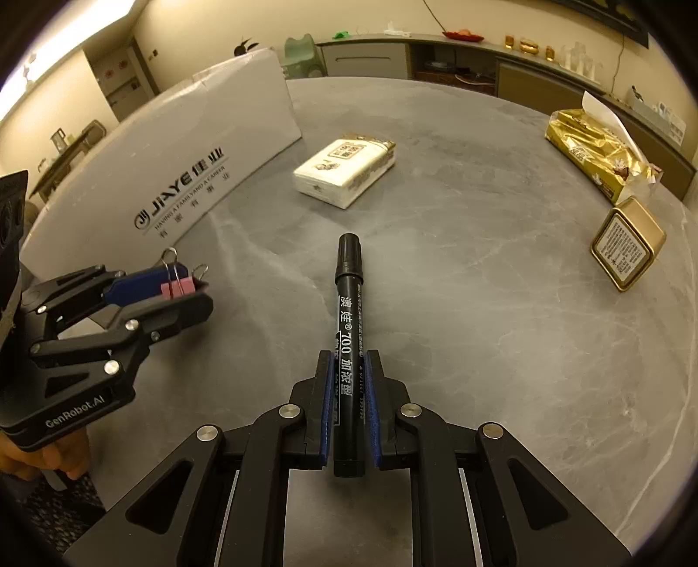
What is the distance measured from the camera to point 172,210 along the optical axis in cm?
20.0

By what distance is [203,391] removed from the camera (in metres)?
0.14

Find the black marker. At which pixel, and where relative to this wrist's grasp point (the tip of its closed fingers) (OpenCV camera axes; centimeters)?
[349,314], offset (0.1, -2.4, 0.3)

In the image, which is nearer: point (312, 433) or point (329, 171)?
point (312, 433)

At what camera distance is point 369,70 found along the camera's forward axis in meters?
1.21

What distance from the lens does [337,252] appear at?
6.90 inches

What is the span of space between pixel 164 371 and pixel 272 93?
0.27 m

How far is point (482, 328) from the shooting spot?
13.1 centimetres

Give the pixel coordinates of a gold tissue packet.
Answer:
(598, 148)

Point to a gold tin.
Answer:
[628,244]

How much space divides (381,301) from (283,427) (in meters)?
0.10

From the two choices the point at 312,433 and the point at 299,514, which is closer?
the point at 312,433

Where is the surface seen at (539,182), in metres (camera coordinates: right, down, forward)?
(0.175, -0.096, 0.182)

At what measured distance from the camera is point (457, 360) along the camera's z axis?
0.12 m

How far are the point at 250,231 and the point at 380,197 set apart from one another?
0.349 ft

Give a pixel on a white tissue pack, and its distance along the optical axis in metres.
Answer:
[345, 170], 0.182 metres

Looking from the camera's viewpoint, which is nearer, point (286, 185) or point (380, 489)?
point (380, 489)

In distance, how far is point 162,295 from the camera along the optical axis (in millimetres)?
144

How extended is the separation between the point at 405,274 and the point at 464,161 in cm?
14.0

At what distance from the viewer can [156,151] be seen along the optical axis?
158mm

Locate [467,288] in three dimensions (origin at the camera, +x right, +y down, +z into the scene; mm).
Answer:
(71, 0, 145)
